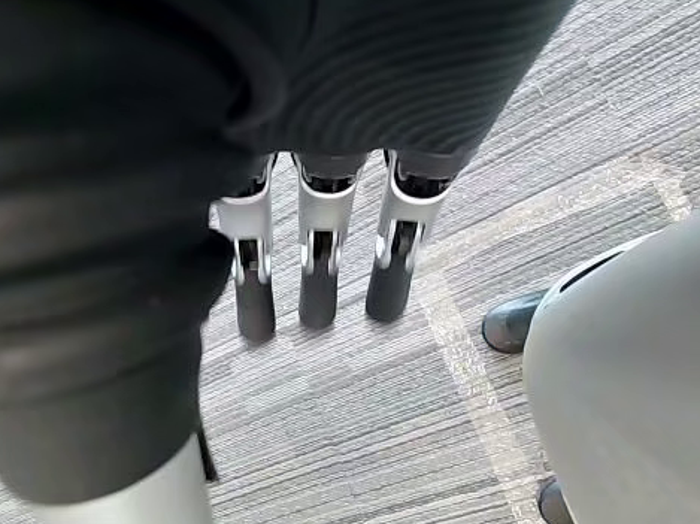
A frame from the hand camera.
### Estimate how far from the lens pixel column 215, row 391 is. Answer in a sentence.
Looking through the camera, pixel column 215, row 391 is about 650 mm away.

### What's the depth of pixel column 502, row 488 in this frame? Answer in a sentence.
The camera is separated from pixel column 502, row 488 by 540 mm.

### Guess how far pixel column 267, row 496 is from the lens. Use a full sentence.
The distance from the camera to pixel column 267, row 496 comes out to 617 mm.

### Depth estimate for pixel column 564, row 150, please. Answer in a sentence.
Pixel column 564, row 150 appears at a camera distance of 553 mm.

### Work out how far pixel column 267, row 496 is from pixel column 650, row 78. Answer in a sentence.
As the crow flies, pixel column 267, row 496 to pixel column 650, row 78 is 693 mm.

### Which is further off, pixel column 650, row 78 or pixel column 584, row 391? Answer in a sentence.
Comparing pixel column 650, row 78 with pixel column 584, row 391, the object at greater depth is pixel column 650, row 78.

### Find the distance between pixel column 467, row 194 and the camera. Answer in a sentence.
Along the camera's viewing axis, pixel column 467, row 194 is 576 mm out.

